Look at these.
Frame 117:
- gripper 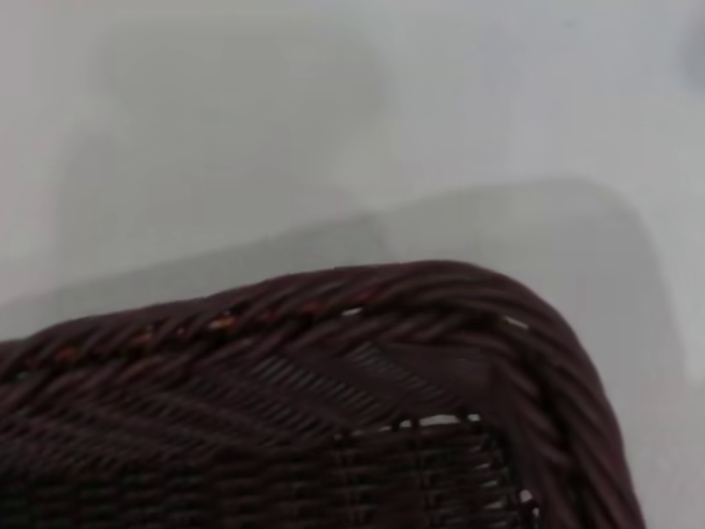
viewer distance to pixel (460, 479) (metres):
0.259
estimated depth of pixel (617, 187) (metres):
0.278
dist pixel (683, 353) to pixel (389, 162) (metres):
0.118
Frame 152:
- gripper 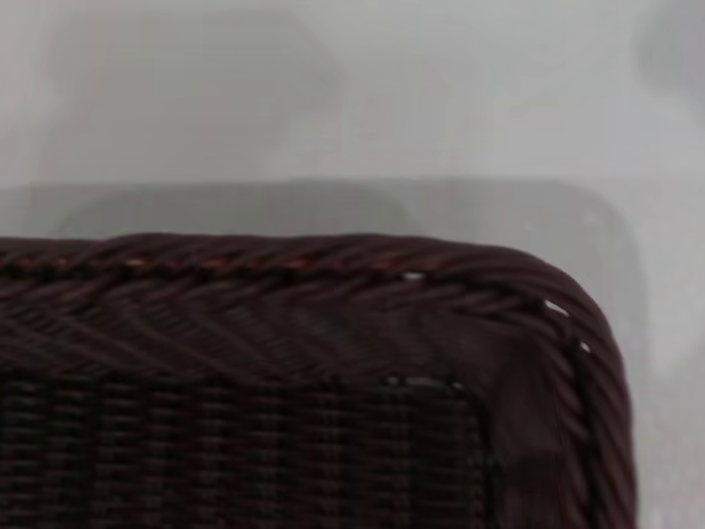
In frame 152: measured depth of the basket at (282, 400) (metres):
0.277
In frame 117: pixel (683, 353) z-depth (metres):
0.267
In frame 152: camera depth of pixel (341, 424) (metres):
0.273
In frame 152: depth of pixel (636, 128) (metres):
0.287
